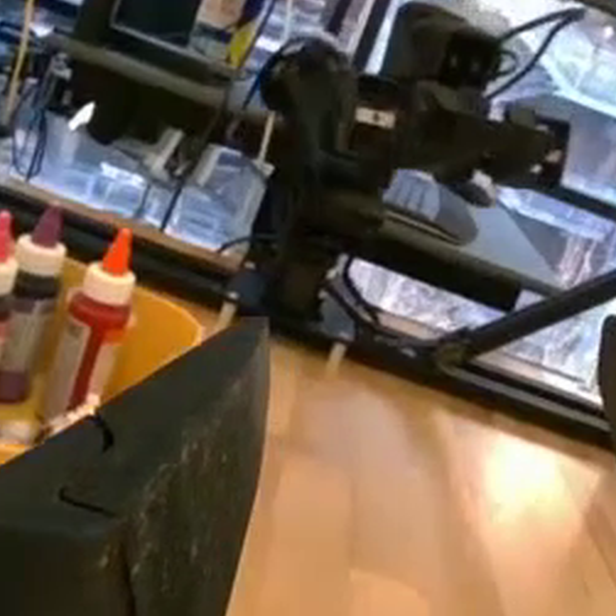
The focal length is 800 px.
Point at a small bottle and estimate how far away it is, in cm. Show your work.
Position in the image: (40, 251)
Edges: (14, 403), (49, 207)
Span in pixels = √((49 - 14)² + (403 - 207)²) = 199 px
Actual span ≈ 11.6 cm
Distance from the camera = focal length · actual span / span in pixels = 800 · 11.6 / 199 = 46.6 cm
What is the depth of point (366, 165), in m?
0.559
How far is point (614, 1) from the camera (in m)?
3.439
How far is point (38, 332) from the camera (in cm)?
45.7
